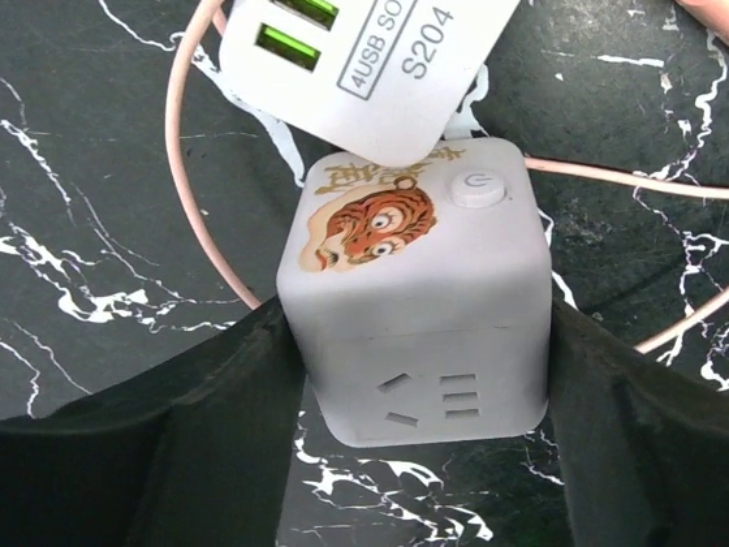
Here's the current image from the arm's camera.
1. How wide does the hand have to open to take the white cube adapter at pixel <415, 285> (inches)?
2 inches.
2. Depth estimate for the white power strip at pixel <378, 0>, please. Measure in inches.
4 inches.
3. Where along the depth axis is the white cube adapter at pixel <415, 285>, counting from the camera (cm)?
11 centimetres.
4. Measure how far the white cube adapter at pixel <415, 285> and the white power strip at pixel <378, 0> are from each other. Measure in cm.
5 centimetres.
